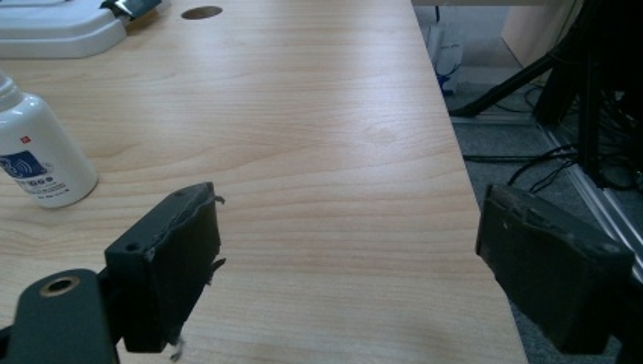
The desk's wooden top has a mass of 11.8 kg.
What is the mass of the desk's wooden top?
11.8 kg
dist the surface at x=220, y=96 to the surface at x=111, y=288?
Roughly 0.201 m
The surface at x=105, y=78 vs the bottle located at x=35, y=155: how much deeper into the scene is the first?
Roughly 0.127 m
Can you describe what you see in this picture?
Your open dark gripper is over a light wood-grain desk with a white bottle at the left, a white plastic object at the back, and cables on the floor to the right.
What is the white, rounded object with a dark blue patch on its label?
It is a plastic bottle.
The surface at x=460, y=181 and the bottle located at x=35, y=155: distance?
Roughly 0.203 m
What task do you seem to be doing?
Possibly handling items on a desk
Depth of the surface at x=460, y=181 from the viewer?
Roughly 0.166 m
